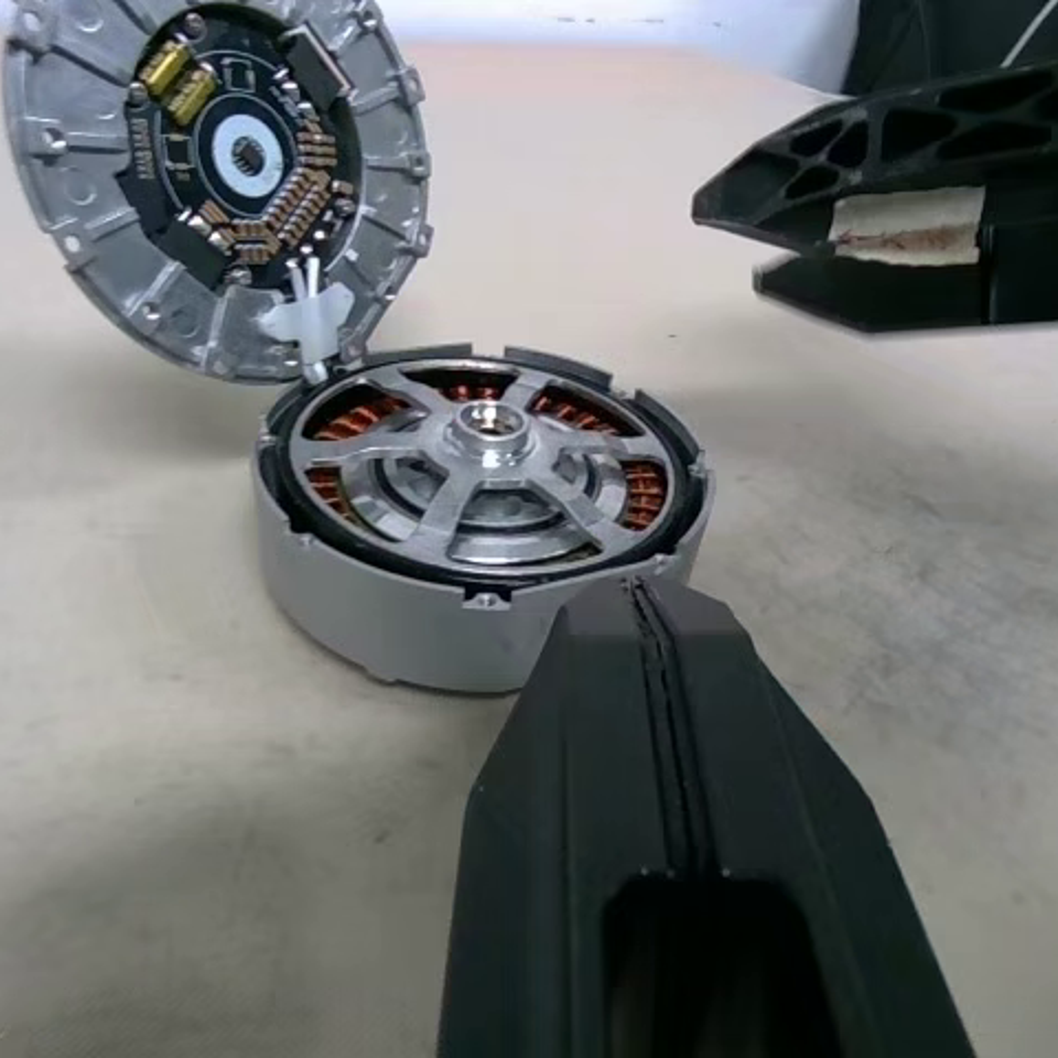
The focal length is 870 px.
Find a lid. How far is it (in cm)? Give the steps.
Location: (221, 159)
Endpoints: (25, 191), (426, 191)
Span in pixels = 426 − 25 = 401 px
Real span ≈ 8.5 cm
Depth = focal length × real span ÷ span in pixels = 870 × 8.5 ÷ 401 = 18.4 cm
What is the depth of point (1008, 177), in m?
0.141
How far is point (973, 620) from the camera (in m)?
0.195
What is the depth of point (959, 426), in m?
0.267
